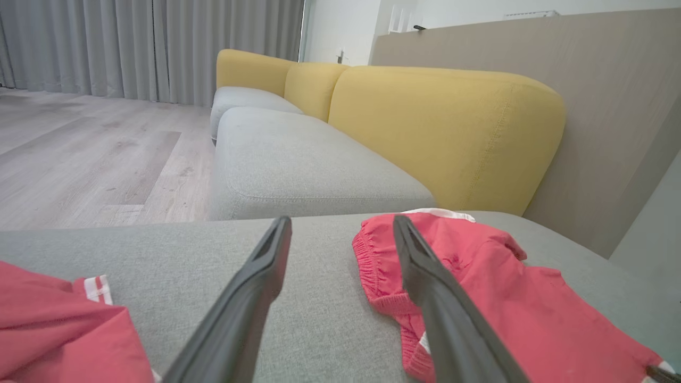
> Say the depth of the spot at pixel (107, 270). Reply in plain English.
The depth is 22.2 cm.
> Say the depth of the spot at pixel (504, 290). Reply in plain English.
The depth is 25.6 cm.
> Say the depth of the spot at pixel (574, 60). Reply in plain English.
The depth is 72.1 cm.
> Say the depth of the spot at pixel (213, 73). Reply in plain English.
The depth is 291.3 cm.
> Say the depth of the spot at pixel (279, 168). Reply in plain English.
The depth is 59.3 cm.
> Say the depth of the spot at pixel (364, 160). Reply in plain English.
The depth is 77.2 cm.
> Distance of the spot at pixel (383, 102) from the lens? Reply in plain English.
I'd say 104.4 cm.
> The spot at pixel (504, 290) from the spot at pixel (279, 168), distance? Reply in plain English.
Approximately 48.3 cm.
